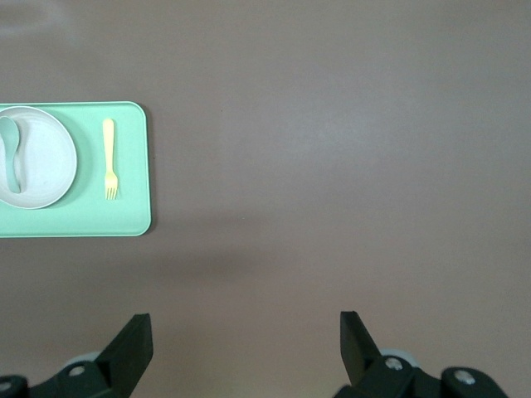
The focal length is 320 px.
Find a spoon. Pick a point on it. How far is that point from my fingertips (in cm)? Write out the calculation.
Where the fingertips would meet: at (246, 317), depth ≈ 16.4 cm
Spoon: at (10, 152), depth ≈ 62.4 cm
Forward = object depth - fingertip depth = 62.4 - 16.4 = 46.0 cm
Right of the fingertips ≈ -49.4 cm
Down from the fingertips ≈ -15.3 cm
Straight-line distance = sqrt(forward^2 + right^2 + down^2) = sqrt(46.0^2 + (-49.4)^2 + (-15.3)^2) = 69.2 cm
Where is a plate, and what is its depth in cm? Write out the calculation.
Pixel: (46, 162)
Opposite edges: (38, 109), (38, 207)
Size in the image = 207 - 109 = 98 px
Actual size ≈ 19.5 cm
Distance = focal length * actual size / size in the image = 320 * 19.5 / 98 = 63.7 cm
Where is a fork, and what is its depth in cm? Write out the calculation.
Pixel: (109, 158)
Opposite edges: (109, 118), (112, 199)
Size in the image = sqrt((112 - 109)^2 + (199 - 118)^2) = 81 px
Actual size ≈ 15.8 cm
Distance = focal length * actual size / size in the image = 320 * 15.8 / 81 = 62.4 cm
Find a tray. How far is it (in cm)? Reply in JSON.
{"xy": [109, 217], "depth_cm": 64.6}
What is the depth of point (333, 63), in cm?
60.9
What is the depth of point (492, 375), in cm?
66.8
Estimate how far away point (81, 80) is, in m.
0.621
